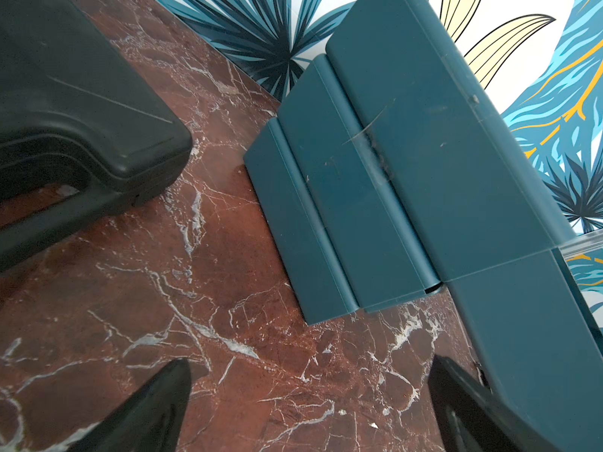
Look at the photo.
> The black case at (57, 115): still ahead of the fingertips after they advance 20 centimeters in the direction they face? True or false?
False.
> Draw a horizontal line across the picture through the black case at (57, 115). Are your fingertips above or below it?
Below.
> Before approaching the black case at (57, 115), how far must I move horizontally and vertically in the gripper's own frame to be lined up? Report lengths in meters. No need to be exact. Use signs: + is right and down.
(-0.15, -0.08)
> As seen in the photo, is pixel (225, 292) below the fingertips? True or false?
False.
